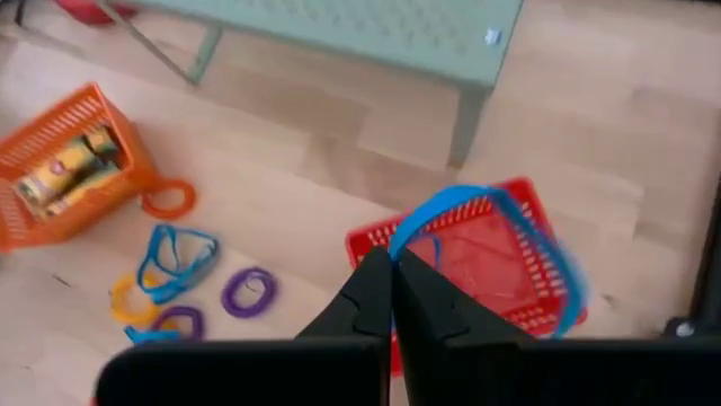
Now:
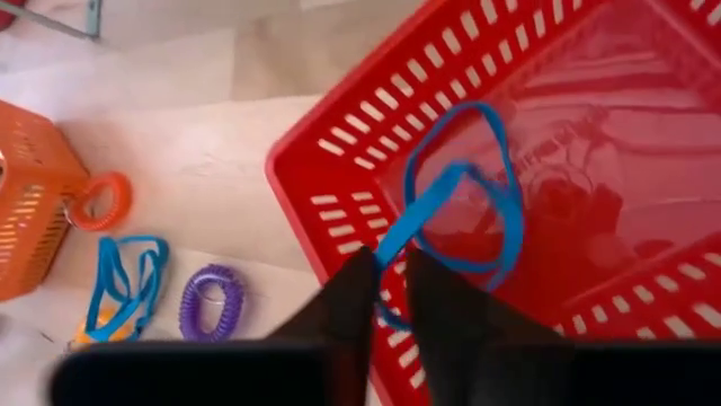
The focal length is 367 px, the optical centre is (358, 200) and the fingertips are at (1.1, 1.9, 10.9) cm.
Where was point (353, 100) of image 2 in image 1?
[395, 223]
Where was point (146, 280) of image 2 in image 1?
[195, 263]
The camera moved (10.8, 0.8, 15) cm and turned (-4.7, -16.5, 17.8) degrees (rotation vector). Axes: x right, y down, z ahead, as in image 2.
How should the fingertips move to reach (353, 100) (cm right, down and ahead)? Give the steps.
Same point in image 1: (395, 223)
Lens distortion: small
Without the rotation = (395, 223) rotated by (4.7, 16.5, -17.8) degrees = (507, 163)
Disparity in x = 507 - 353 = 154 px
Pixels from centre = 507 - 358 = 149 px
Depth = (focal length × move right - pixels from centre × move ahead) / disparity = (367 × 10.8 - 149 × 15) / 154 = (3963.6 - 2235) / 154 = 1728.6 / 154 = 11.2 cm
Right of the camera = (x - centre x) × depth / focal length = (353 - 358) × 11.2 / 367 = -0.2 cm
Down from the camera = (y - centre y) × depth / focal length = (100 - 200) × 11.2 / 367 = -3.1 cm
Offset = (right, down, depth) - fingertips = (-0.2, -3.1, 11.2) - (1.1, 1.9, 10.9) = (-1.3, -5.0, 0.3) cm
Between the fingers? no
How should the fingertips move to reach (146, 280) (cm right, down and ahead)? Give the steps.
Same point in image 1: (195, 263)
Lens distortion: small
Without the rotation = (195, 263) rotated by (4.7, 16.5, -17.8) degrees = (330, 256)
Disparity in x = 330 - 146 = 184 px
Pixels from centre = 330 - 358 = -28 px
Depth = (focal length × move right - pixels from centre × move ahead) / disparity = (367 × 10.8 - (-28) × 15) / 184 = (3963.6 - (-420)) / 184 = 4383.6 / 184 = 23.8 cm
Right of the camera ≈ -13.9 cm
Down from the camera ≈ 5.3 cm
Offset = (right, down, depth) - fingertips = (-13.9, 5.3, 23.8) - (1.1, 1.9, 10.9) = (-15.0, 3.4, 12.9) cm
Between the fingers? no
